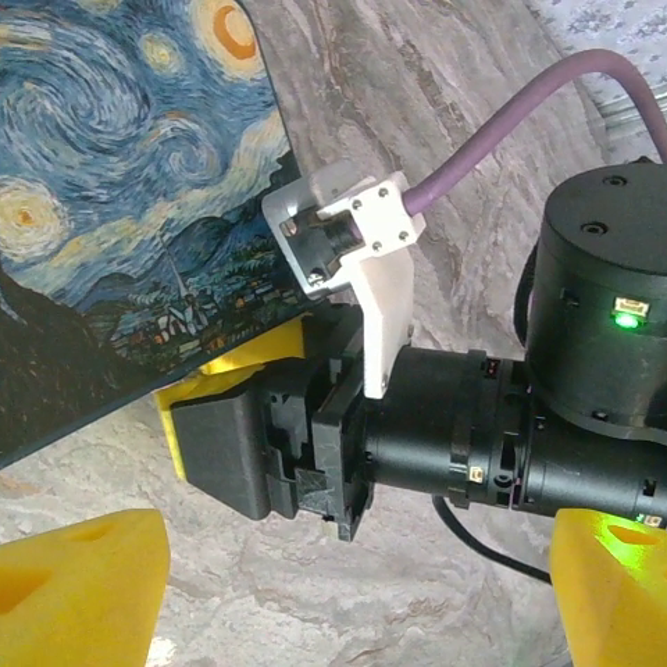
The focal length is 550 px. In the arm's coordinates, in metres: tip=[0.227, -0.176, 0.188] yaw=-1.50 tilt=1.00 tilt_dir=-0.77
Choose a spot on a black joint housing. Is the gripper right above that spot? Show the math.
Black joint housing: at (649, 306)
Where the gripper would land: (12, 473)
Offset right in the image: about 0.065 m
Offset up in the image: about 0.045 m
Image right, in the arm's axes = (cos(yaw), sin(yaw)) = (cos(-1.50), sin(-1.50)) = (0.071, -0.997)
Image up, in the arm's axes = (-sin(yaw), cos(yaw)) = (0.997, 0.071)
Move = offset right * image right + offset up * image up = 0.065 * (0.071, -0.997) + 0.045 * (0.997, 0.071) = (0.049, -0.062) m
New position = tip + move = (0.227, -0.176) + (0.049, -0.062) = (0.276, -0.238) m
Distance to move = sqrt(0.049^2 + (-0.062)^2) = 0.079 m
Lined up (within 0.02 m)? 0.079 >= 0.02, so no
